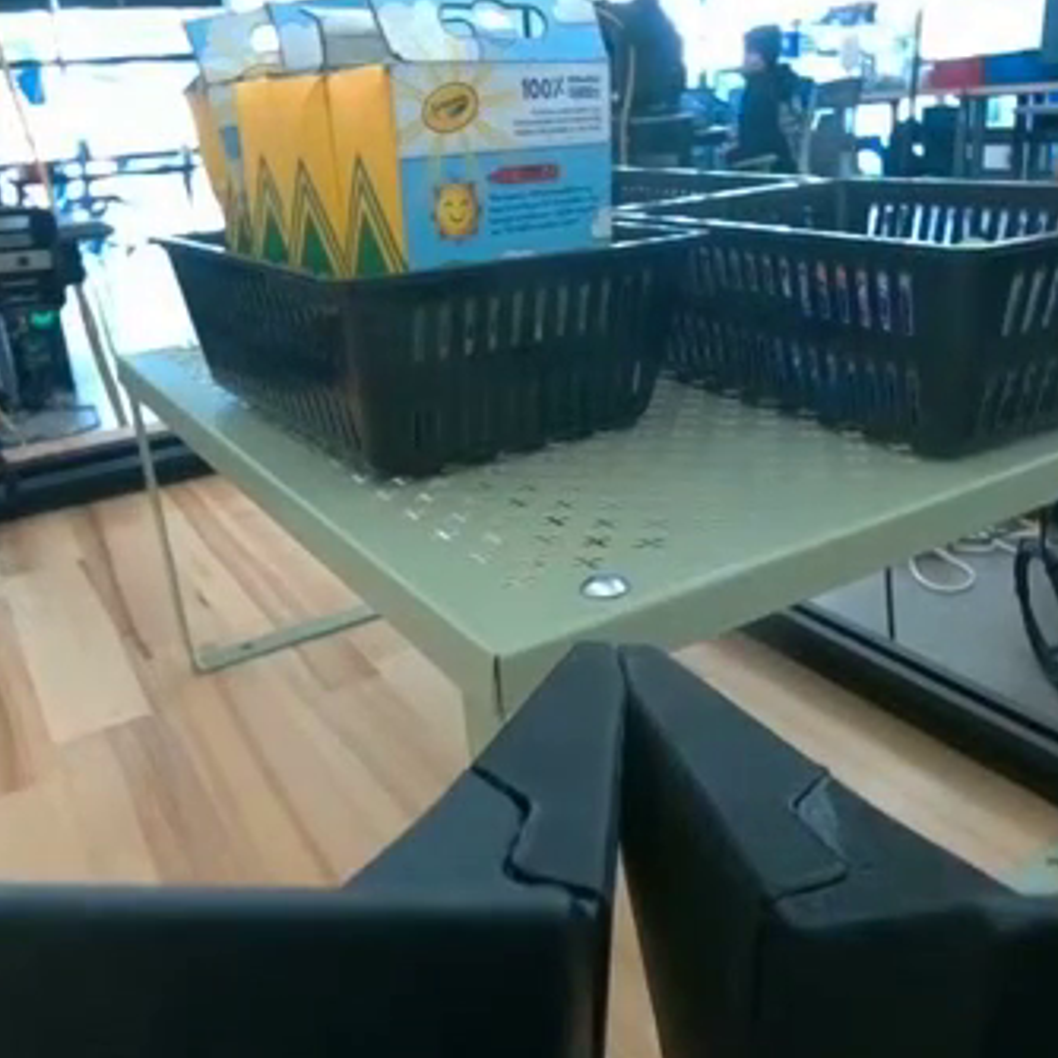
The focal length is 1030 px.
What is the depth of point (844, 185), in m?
0.378
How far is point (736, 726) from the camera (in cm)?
8.3
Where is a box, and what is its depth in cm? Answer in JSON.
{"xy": [426, 125], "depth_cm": 23.9}
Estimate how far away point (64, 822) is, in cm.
38.4
